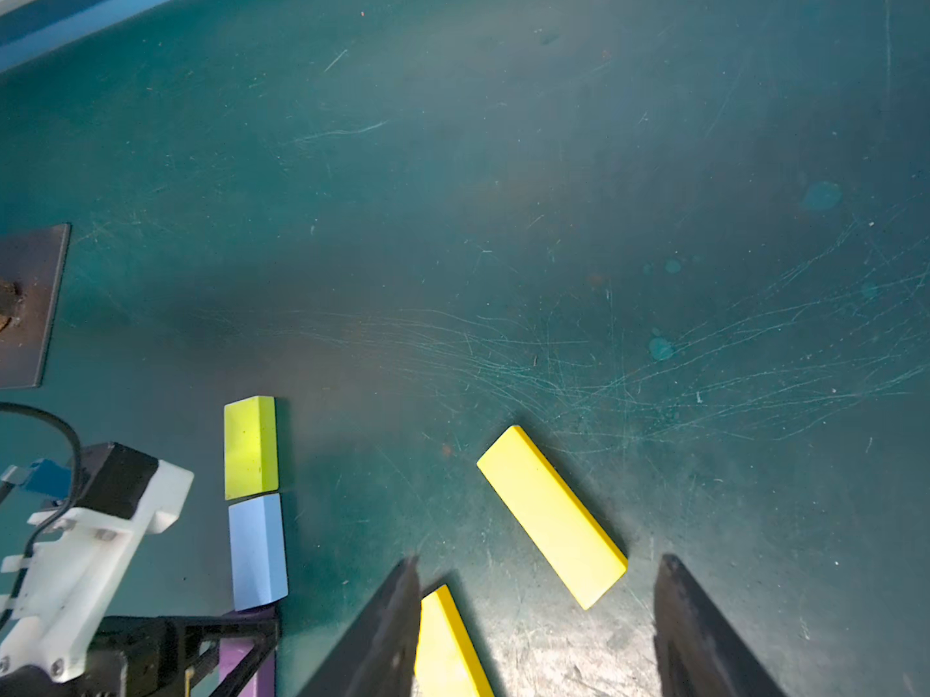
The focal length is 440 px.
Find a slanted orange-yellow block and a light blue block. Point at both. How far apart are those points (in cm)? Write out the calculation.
Slanted orange-yellow block: pixel (569, 536), depth ≈ 23.3 cm
Light blue block: pixel (256, 528), depth ≈ 28.3 cm
Difference in the image plane ≈ 19.8 cm
Depth difference = 28.3 − 23.3 = 5.0 cm
Total distance = √(difference in the image plane² + depth difference²) = √(19.8² + 5.0²) = 20.4 cm
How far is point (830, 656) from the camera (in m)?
0.205
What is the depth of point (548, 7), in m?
0.314
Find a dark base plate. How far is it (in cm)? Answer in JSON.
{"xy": [17, 349], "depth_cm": 39.2}
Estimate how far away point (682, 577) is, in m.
0.089
